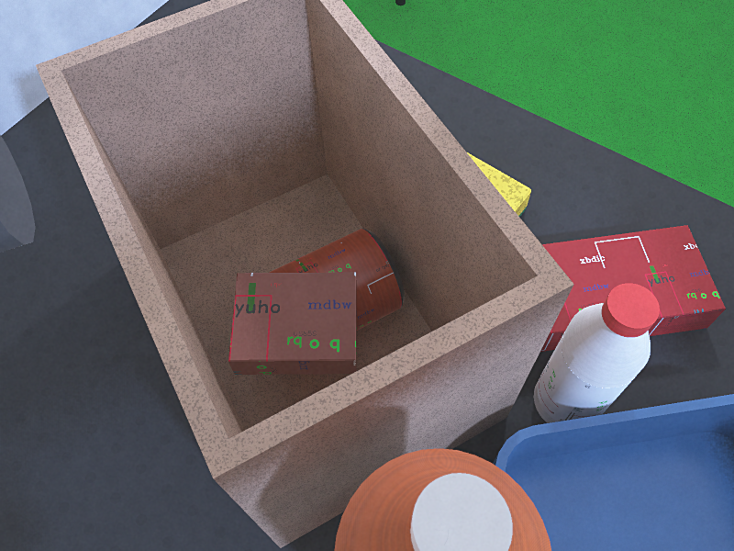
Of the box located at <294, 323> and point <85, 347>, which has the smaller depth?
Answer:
box located at <294, 323>
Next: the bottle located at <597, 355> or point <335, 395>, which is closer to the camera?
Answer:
point <335, 395>
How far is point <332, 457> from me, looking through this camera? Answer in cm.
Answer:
37.1
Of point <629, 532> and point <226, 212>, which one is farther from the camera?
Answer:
point <226, 212>
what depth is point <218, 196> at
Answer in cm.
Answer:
60.2
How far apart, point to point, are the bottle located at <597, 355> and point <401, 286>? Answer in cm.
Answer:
16.7
